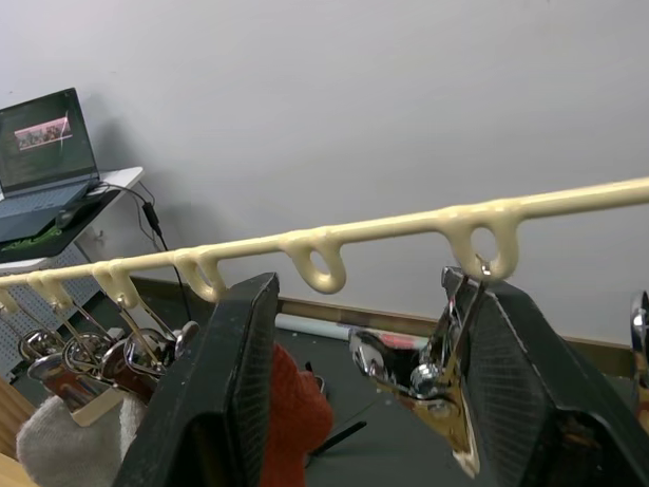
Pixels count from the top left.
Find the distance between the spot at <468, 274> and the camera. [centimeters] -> 9.3 cm
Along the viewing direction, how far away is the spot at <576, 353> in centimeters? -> 6.7 cm
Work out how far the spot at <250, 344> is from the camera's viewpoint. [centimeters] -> 7.1 cm
